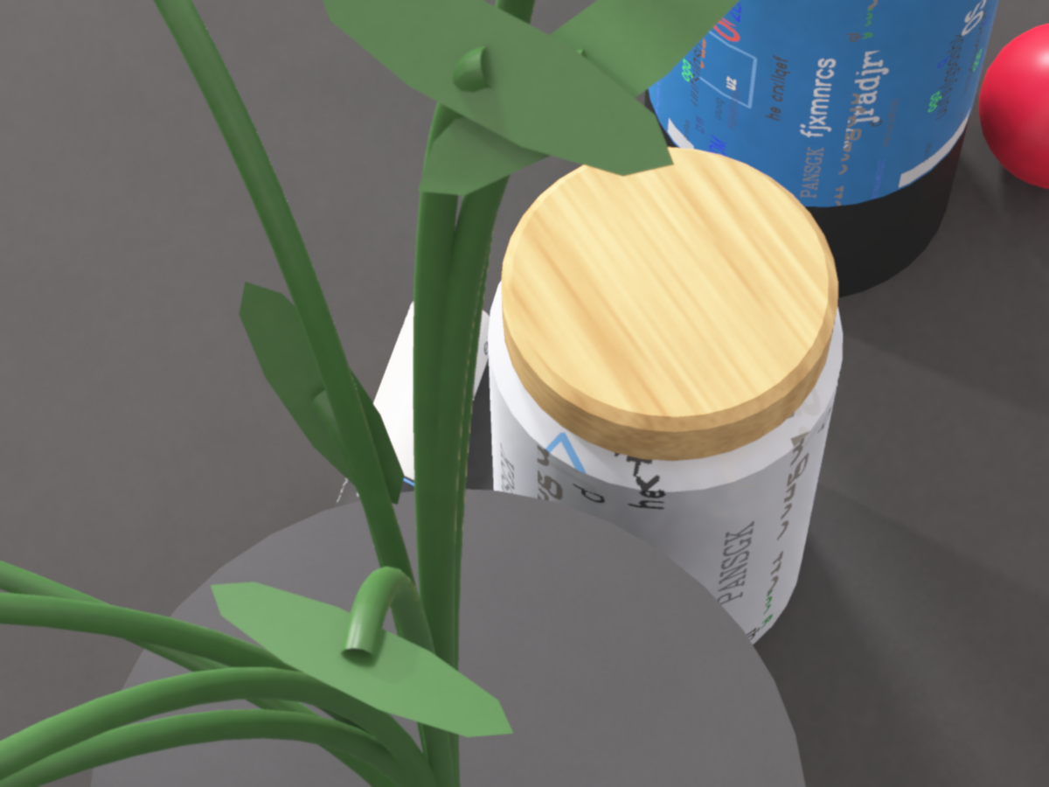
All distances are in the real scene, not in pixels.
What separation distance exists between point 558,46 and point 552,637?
20.7cm

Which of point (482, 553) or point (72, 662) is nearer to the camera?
point (482, 553)

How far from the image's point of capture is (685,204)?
46.7 cm

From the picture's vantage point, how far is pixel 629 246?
463 millimetres

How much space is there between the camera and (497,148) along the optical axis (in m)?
0.238

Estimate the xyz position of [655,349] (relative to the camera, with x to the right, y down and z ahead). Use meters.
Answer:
(0.024, -0.008, 0.451)

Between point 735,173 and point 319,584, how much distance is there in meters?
0.114

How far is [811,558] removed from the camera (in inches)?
21.85

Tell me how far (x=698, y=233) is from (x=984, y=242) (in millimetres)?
154

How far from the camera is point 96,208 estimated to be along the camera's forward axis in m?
0.604

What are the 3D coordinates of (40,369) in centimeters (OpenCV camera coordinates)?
(-11.4, -0.6, 58.1)

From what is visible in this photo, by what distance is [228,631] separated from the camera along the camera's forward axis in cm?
42.8

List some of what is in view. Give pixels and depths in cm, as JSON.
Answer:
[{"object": "jar", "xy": [672, 367], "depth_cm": 44.9}]

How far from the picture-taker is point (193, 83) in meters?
0.623

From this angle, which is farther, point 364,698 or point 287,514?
point 287,514

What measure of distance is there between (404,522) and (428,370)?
0.158 m

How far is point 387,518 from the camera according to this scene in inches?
13.24

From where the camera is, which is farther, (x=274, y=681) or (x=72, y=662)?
(x=72, y=662)
